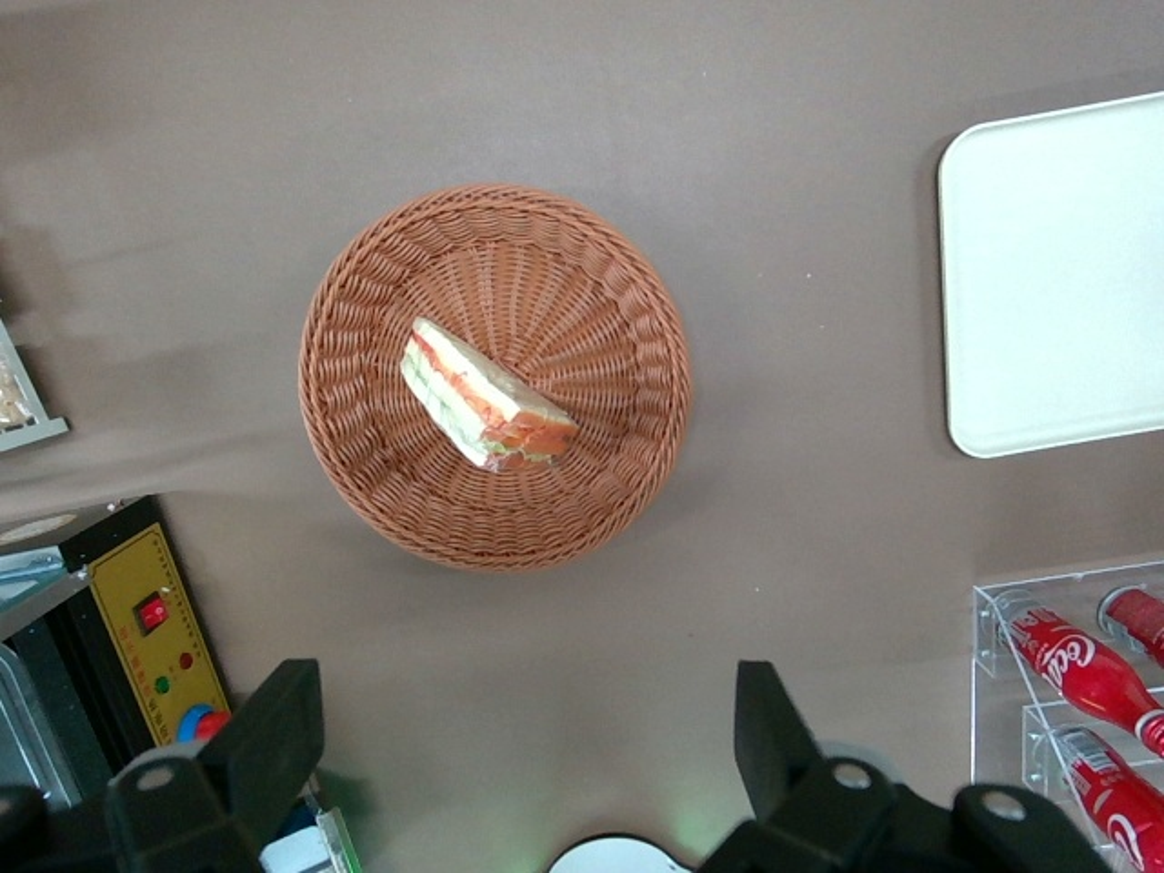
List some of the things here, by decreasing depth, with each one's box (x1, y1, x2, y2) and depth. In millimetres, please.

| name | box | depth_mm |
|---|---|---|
| clear plastic organizer | [971, 562, 1164, 873] | 665 |
| white tray | [938, 93, 1164, 457] | 554 |
| brown wicker basket | [300, 186, 691, 571] | 552 |
| red Coca-Cola bottle | [995, 591, 1164, 757] | 524 |
| black and yellow machine | [0, 497, 229, 806] | 507 |
| red Coca-Cola bottle | [1051, 728, 1164, 873] | 483 |
| sandwich | [400, 318, 578, 471] | 467 |

